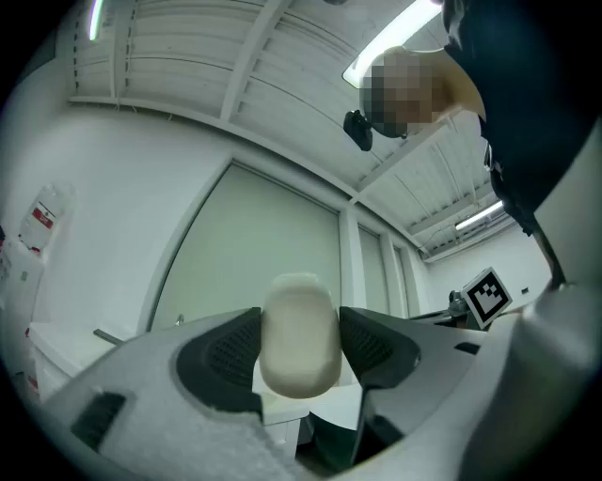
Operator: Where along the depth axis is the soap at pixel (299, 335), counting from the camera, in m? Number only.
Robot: 0.08
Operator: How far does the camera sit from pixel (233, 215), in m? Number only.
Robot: 1.23
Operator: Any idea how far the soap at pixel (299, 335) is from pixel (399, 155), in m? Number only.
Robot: 2.19
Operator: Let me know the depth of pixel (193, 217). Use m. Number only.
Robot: 1.00
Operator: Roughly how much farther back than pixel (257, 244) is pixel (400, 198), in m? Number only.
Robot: 0.90
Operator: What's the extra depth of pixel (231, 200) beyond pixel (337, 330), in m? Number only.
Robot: 1.20
